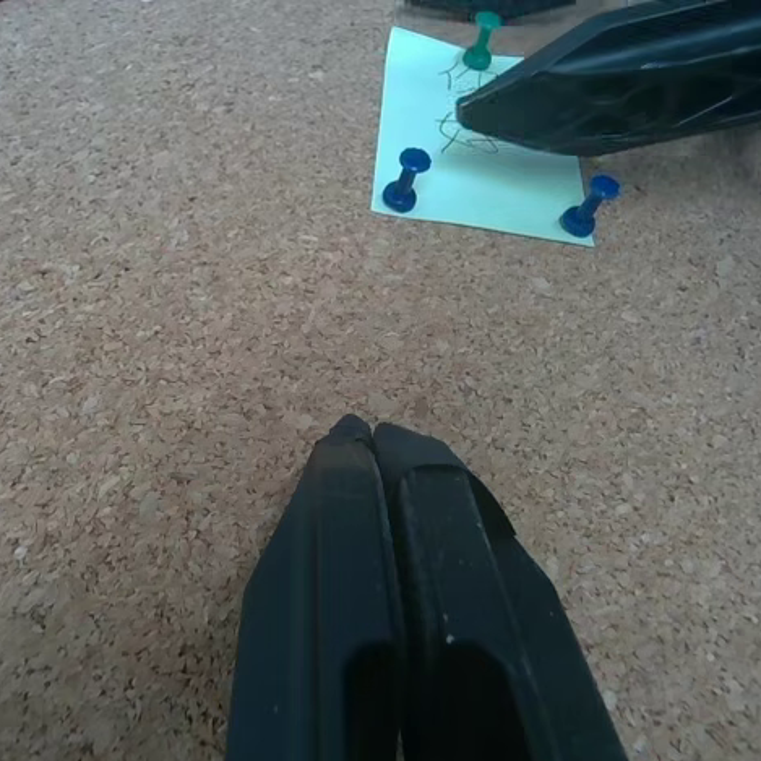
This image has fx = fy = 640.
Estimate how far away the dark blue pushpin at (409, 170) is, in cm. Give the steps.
True size ≈ 1.4 cm
Opposite edges: (394, 210), (418, 148)
Size in the image = √((418 − 394)² + (210 − 148)²) = 66 px
Depth = focal length × true size ÷ size in the image = 640 × 1.4 ÷ 66 = 13.6 cm
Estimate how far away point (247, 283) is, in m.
0.13
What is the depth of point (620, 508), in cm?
10.8
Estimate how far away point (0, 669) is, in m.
0.09
